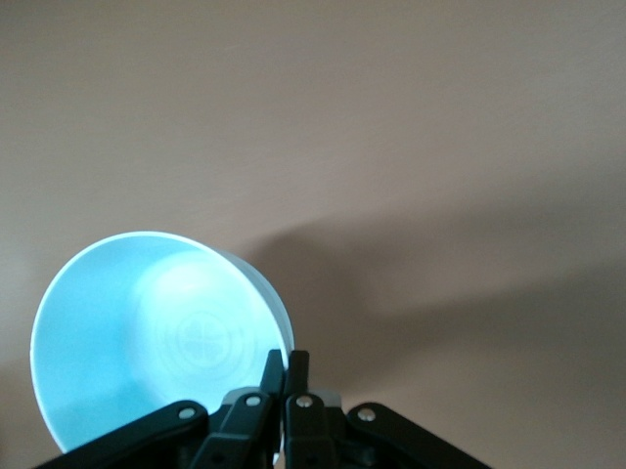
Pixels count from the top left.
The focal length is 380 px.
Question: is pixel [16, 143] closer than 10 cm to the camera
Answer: nope

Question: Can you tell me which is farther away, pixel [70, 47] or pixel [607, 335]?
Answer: pixel [70, 47]

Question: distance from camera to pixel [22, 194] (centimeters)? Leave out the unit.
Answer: 30

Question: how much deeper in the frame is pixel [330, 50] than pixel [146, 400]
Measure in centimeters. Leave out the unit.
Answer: 5

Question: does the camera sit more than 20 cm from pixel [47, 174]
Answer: yep

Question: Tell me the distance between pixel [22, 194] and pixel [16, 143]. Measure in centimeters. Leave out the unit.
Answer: 4

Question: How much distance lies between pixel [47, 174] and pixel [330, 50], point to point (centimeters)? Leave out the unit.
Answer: 23

